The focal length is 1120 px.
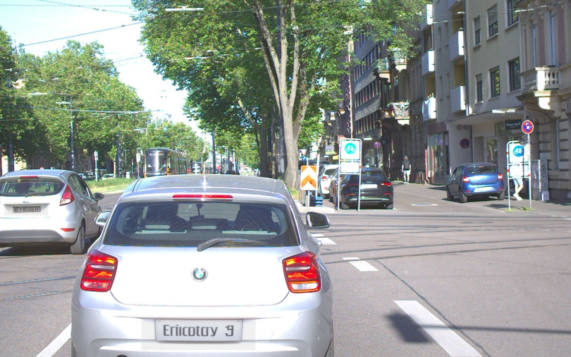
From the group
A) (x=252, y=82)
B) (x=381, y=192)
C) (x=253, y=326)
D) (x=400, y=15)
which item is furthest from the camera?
(x=252, y=82)

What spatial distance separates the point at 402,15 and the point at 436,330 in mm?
38976

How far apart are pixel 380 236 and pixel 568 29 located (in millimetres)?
20837

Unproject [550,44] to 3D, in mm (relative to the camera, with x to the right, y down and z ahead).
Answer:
(10069, -5045, 42672)

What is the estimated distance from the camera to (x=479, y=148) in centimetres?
6310

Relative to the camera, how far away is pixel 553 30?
4202cm

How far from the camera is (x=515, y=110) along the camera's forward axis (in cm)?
4490

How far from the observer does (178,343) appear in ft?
21.7

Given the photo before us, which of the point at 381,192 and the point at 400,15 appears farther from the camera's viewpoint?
the point at 400,15

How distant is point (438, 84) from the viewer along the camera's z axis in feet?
229

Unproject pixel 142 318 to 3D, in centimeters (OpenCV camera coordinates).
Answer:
(-85, 82, 662)

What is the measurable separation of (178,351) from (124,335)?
335 mm

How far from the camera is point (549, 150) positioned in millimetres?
44272

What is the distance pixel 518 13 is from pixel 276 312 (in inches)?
1710

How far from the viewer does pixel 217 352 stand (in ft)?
22.1

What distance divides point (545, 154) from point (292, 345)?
128 feet

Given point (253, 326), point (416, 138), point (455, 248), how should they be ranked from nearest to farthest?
point (253, 326) → point (455, 248) → point (416, 138)

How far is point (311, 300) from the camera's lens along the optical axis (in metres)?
6.84

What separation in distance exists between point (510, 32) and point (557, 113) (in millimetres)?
8721

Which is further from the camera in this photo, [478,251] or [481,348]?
[478,251]

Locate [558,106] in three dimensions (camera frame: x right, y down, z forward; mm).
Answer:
(9676, -2531, 39744)

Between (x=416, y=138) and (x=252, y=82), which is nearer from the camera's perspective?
(x=252, y=82)

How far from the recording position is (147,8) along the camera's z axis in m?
48.5
